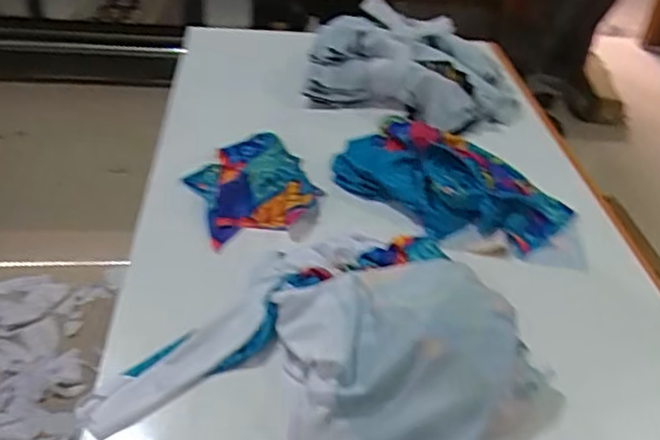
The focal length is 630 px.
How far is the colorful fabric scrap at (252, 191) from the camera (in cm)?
107.9
